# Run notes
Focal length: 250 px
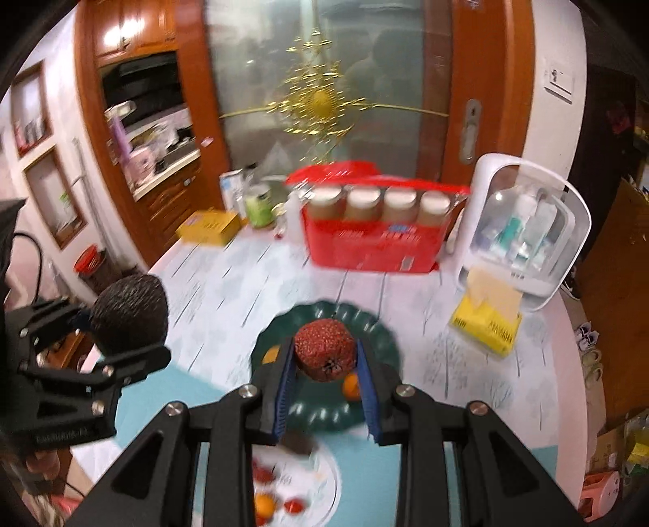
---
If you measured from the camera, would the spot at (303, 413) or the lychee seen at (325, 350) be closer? the lychee seen at (325, 350)
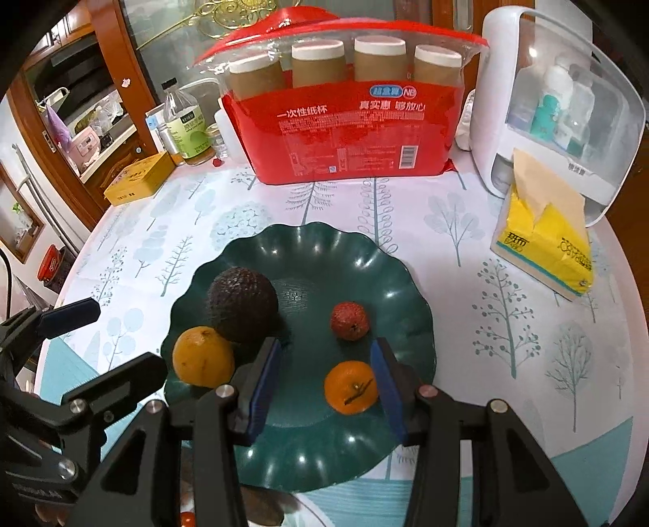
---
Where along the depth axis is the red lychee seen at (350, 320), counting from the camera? 186 mm
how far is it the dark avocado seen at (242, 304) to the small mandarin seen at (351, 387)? 97 mm
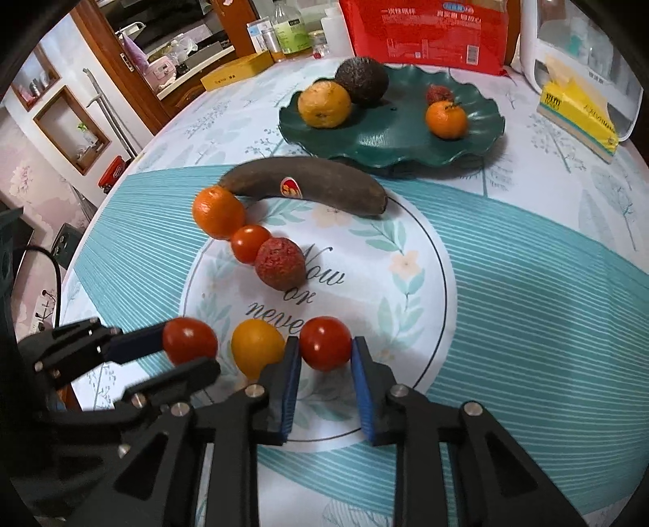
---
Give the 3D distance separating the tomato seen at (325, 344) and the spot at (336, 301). 45 mm
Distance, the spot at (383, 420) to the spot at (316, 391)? 71 mm
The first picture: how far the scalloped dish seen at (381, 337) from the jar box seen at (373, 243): 178 mm
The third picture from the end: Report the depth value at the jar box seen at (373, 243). 470 mm
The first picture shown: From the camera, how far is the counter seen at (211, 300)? 507 mm
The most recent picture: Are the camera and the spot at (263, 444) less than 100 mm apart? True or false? true
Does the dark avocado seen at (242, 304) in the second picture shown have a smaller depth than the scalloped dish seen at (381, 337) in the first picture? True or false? true
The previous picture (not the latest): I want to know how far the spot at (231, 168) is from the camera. 388 mm
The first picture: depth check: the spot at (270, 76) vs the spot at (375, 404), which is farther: the spot at (270, 76)
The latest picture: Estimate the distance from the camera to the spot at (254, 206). 205 mm
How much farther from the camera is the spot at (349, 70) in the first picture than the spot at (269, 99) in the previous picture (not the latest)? 206 mm
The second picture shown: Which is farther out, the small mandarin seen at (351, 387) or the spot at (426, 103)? the spot at (426, 103)
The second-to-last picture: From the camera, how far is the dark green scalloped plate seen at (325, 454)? 151 mm
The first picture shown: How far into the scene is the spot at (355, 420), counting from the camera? 311 mm
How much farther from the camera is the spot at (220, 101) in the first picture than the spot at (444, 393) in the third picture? 404 mm
